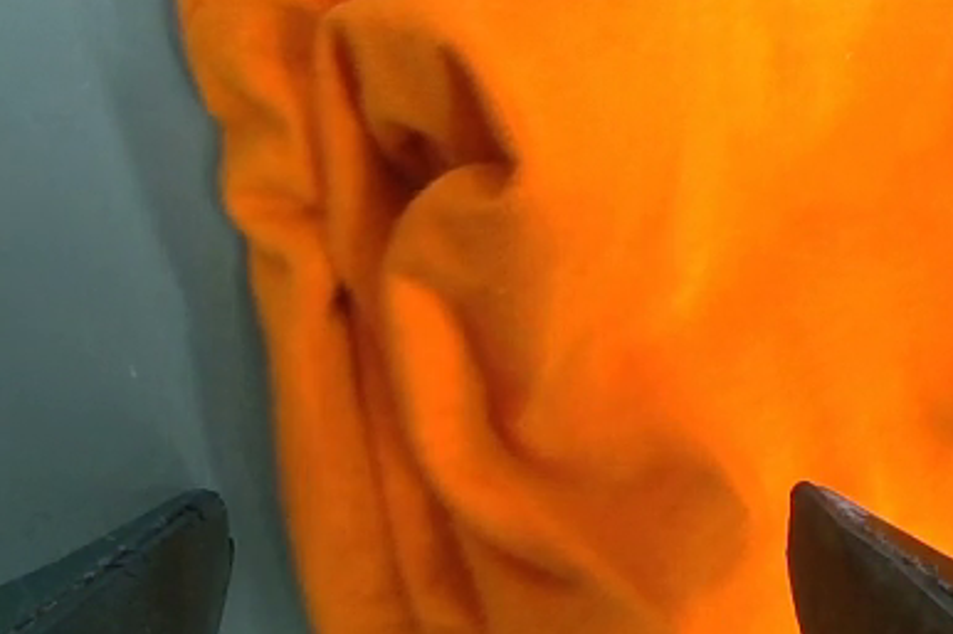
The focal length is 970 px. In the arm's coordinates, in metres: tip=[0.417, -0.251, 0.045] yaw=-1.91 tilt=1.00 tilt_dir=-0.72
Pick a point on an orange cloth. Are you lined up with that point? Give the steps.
Orange cloth: pixel (645, 220)
Where the gripper would land, going straight down: (502, 512)
Gap right in the picture ≈ 0.016 m
Gap up in the picture ≈ 0.044 m
Picture right, in the arm's axes = (cos(yaw), sin(yaw)) = (cos(-1.91), sin(-1.91)) = (-0.333, -0.943)
Picture up, in the arm's axes = (-sin(yaw), cos(yaw)) = (0.943, -0.333)
Move = gap right × picture right + gap up × picture up = 0.016 × (-0.333, -0.943) + 0.044 × (0.943, -0.333) = (0.036, -0.030) m
Target = tip + move = (0.417, -0.251) + (0.036, -0.030) = (0.453, -0.281) m
Distance to move = √(0.036² + (-0.030)²) = 0.047 m
Lined up (within 0.02 m)? 0.047 ≥ 0.02, so no
